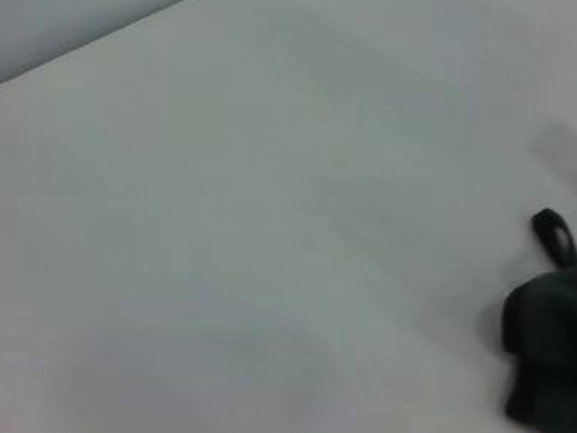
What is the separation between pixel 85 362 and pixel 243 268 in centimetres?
9.1

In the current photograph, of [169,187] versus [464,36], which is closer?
[169,187]

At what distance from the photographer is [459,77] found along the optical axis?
0.611 meters

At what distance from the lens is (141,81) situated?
503 millimetres

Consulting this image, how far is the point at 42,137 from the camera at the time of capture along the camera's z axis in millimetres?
448

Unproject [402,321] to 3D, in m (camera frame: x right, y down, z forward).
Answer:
(0.050, 0.046, 0.443)

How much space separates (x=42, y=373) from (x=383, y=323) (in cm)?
15.3

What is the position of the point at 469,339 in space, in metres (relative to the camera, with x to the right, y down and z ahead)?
(0.080, 0.055, 0.450)

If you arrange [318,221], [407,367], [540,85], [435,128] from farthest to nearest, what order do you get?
[540,85]
[435,128]
[318,221]
[407,367]

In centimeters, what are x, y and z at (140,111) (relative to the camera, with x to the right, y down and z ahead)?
(-7.4, -5.2, 48.5)

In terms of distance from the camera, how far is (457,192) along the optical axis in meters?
0.525

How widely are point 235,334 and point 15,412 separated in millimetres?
98

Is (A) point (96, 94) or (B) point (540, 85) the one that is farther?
(B) point (540, 85)

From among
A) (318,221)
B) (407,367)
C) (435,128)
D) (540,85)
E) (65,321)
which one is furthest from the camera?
(540,85)

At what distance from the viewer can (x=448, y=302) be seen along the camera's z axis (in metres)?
0.463

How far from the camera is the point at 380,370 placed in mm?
418

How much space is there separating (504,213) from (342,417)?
0.589 ft

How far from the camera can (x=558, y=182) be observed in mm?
564

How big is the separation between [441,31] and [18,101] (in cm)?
30.0

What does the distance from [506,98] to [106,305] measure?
319 millimetres

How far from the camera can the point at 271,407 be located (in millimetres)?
385

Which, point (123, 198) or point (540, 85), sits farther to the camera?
point (540, 85)

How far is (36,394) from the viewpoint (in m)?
0.353
